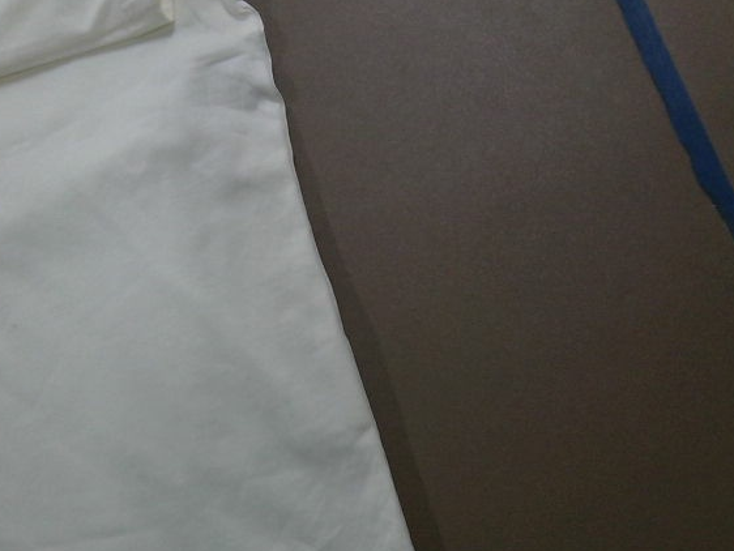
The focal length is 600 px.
How far away does point [97, 511] sit from the point where this was shot? Answer: It's about 24.2 centimetres away.
Need depth of point [216, 453] from the camera. Answer: Approximately 23.8 centimetres.
Measure how far point [549, 482] and point [443, 363] are from each other. Answer: ~5.5 centimetres
So how far away from us is point [316, 328] in this picture? Answer: 23.7 centimetres, roughly.
From this vantage point, how far off is point [549, 482]? Answer: It's 21.4 centimetres away.
Depth reading at point [474, 456]? Answer: Around 22.0 centimetres.
What's the straight distance from point [383, 315] over to point [474, 456]? Answer: ~6.2 centimetres
Guess how far point [383, 315] is from the lens. Answer: I'd say 23.8 centimetres.
